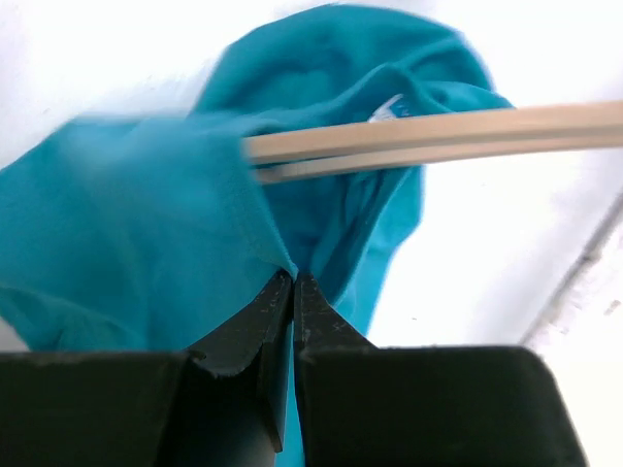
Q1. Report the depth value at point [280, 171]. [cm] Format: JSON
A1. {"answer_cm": 17}

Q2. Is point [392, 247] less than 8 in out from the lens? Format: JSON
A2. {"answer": false}

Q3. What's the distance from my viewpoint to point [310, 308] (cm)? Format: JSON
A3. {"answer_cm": 10}

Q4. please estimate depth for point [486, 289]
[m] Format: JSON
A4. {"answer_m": 0.32}

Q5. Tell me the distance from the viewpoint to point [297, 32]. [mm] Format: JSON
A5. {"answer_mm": 221}

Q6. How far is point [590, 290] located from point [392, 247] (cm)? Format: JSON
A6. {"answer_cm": 18}

